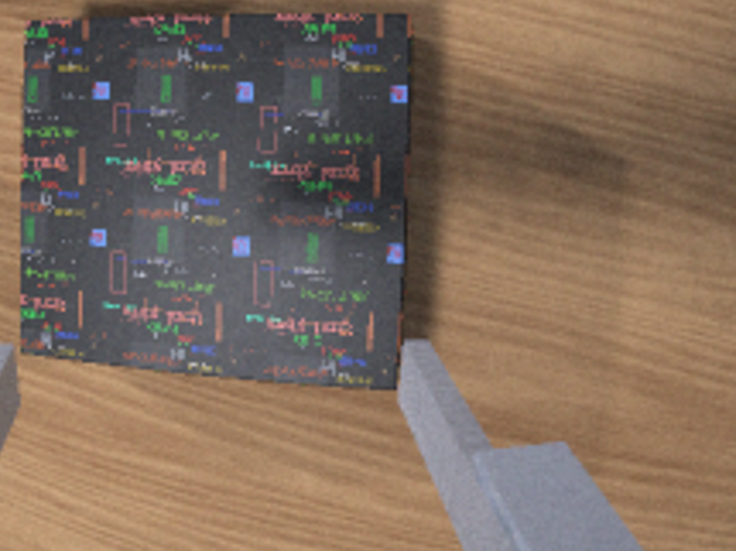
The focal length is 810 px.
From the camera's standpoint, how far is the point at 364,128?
272 mm

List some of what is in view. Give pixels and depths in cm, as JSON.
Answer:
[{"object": "box", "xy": [217, 193], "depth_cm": 27.9}]

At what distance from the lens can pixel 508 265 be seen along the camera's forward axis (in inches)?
12.70

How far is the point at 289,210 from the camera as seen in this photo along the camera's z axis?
278 mm

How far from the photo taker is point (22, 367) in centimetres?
34.5

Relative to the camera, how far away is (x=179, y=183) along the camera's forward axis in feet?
0.916

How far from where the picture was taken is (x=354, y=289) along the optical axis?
0.281 meters
